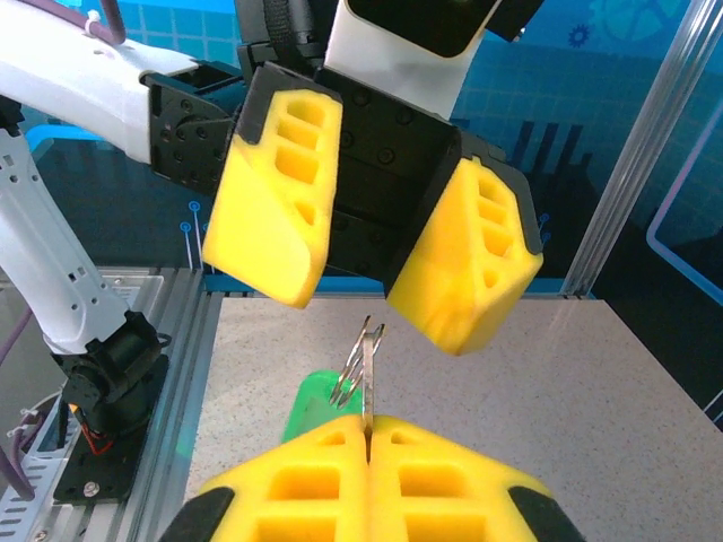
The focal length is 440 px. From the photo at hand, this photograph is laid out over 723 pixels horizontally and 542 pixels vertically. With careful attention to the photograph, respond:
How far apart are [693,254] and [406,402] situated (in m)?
0.493

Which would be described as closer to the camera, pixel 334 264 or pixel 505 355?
pixel 334 264

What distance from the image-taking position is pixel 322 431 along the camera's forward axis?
82mm

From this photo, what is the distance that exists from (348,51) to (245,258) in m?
0.086

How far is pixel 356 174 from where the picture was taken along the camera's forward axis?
0.163m

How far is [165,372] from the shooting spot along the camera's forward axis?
58.1 cm

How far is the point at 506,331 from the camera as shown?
2.413ft

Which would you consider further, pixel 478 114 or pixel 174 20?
pixel 478 114

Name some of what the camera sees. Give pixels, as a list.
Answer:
- keyring [364, 366]
- green key [314, 404]

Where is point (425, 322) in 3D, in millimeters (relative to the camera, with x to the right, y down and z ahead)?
(18, 14, 128)

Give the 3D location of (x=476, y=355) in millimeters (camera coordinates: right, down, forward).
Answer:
(174, 123, 681)

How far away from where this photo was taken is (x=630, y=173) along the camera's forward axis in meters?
0.756

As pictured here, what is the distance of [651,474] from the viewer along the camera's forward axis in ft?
1.775

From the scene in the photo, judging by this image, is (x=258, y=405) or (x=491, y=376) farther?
(x=491, y=376)

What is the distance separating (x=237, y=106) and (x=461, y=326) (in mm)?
199

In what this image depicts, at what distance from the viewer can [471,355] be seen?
0.680 m

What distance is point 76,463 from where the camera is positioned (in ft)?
1.513

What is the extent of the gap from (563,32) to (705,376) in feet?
1.771
